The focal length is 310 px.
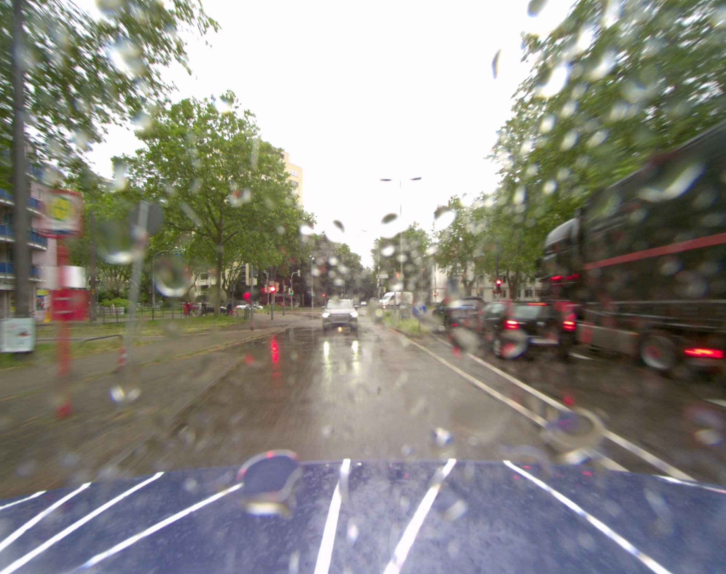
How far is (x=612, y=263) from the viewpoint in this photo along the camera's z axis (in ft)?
24.2

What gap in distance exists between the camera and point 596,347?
7.87 metres

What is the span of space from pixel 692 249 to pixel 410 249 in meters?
66.0

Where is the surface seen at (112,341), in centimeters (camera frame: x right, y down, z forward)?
(-1029, 223, 1214)

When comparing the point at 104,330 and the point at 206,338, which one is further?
the point at 104,330

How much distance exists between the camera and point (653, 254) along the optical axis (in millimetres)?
6163

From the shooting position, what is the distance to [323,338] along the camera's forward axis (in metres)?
13.3

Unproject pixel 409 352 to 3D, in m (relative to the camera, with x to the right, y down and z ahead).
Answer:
(1.35, 1.96, 9.35)

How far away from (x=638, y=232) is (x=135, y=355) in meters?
13.4

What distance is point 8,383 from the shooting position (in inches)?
242

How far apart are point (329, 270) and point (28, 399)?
65.0m

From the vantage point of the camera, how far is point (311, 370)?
7.43 m

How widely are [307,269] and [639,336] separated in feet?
197

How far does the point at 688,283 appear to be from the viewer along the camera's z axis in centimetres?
534

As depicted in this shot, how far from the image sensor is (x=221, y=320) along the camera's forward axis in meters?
22.2

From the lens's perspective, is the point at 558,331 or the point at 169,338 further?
the point at 169,338

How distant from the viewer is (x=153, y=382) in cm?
641

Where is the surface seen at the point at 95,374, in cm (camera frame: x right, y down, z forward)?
(-628, 206, 687)

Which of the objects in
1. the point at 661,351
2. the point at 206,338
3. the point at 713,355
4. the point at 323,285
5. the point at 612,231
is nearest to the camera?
the point at 713,355

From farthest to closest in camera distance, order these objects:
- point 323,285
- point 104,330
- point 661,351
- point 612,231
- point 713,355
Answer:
point 323,285, point 104,330, point 612,231, point 661,351, point 713,355

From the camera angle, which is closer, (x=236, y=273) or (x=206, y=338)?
(x=206, y=338)

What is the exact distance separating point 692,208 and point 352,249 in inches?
2979

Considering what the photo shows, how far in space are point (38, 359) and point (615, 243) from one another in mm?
14645
